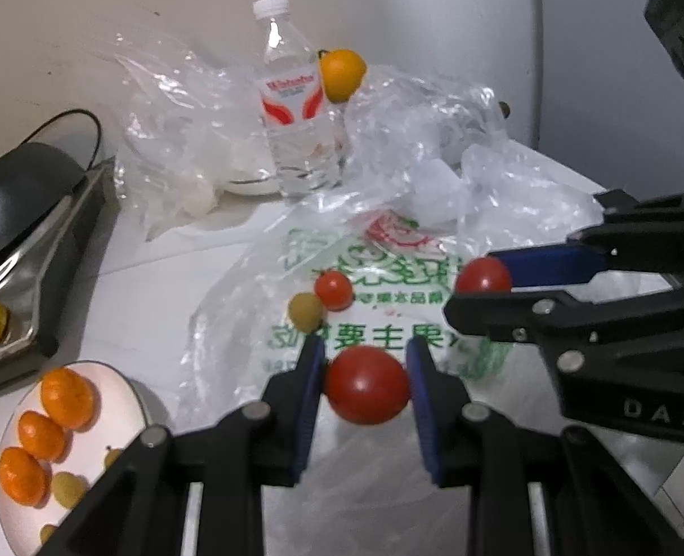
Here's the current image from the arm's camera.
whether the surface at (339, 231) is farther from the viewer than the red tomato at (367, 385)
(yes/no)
Yes
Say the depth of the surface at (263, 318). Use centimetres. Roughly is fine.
24
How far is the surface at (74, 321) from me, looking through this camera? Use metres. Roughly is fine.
0.29
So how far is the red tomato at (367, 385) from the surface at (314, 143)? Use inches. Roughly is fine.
10
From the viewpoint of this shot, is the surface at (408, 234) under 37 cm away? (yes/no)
Yes
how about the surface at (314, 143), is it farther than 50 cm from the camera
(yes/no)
No
